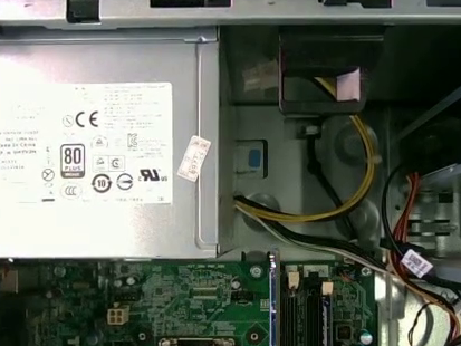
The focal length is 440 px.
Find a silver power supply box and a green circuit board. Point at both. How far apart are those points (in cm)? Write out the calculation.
Silver power supply box: at (46, 147), depth ≈ 15.5 cm
Green circuit board: at (101, 320), depth ≈ 29.1 cm
Difference in the image plane ≈ 9.2 cm
Depth difference = 29.1 - 15.5 = 13.6 cm
Straight-line distance = √(difference in the image plane² + depth difference²) = √(9.2² + 13.6²) = 16.4 cm
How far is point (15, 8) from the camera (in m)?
0.147
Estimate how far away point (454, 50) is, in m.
0.177
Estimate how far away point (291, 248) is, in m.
0.299
